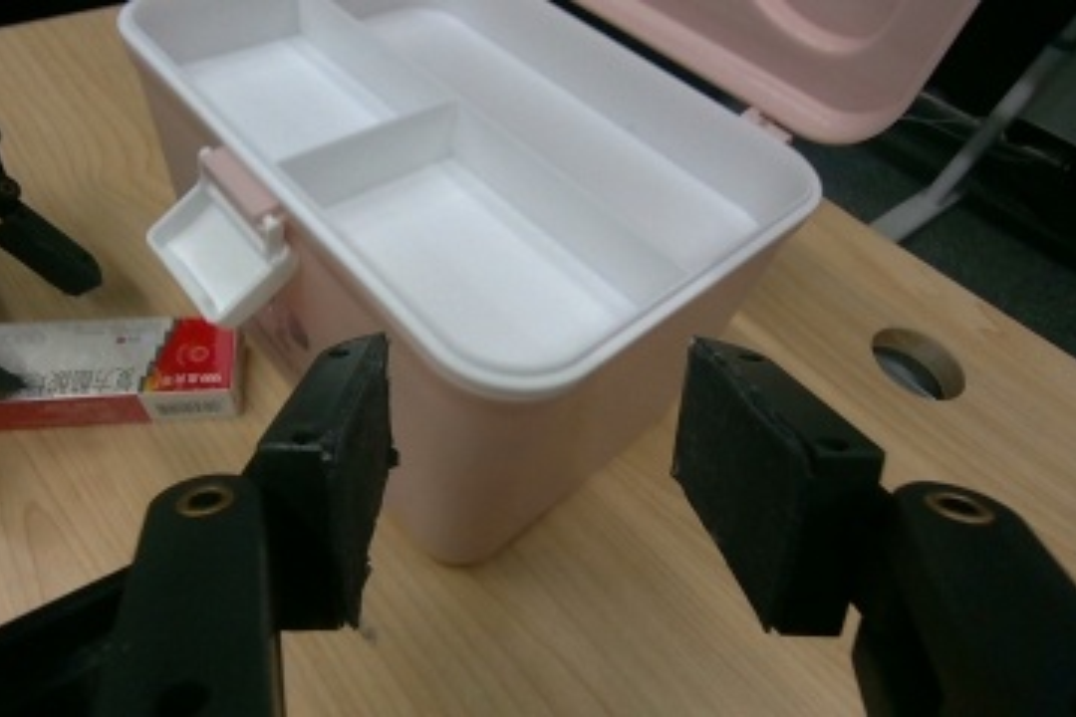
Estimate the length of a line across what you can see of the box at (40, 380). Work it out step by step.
Actual size ~ 4.3 cm
Opposite edges: (37, 324), (43, 425)
Apparent size = sqrt((43 - 37)**2 + (425 - 324)**2) = 101 px
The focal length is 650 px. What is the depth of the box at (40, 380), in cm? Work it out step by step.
Depth = focal length * actual size / apparent size = 650 * 4.3 / 101 = 27.7 cm
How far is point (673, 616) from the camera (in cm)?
25.2
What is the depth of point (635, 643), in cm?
24.4
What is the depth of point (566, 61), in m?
0.277
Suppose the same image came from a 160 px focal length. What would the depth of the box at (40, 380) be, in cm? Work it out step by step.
Depth = focal length * actual size / apparent size = 160 * 4.3 / 101 = 6.8 cm
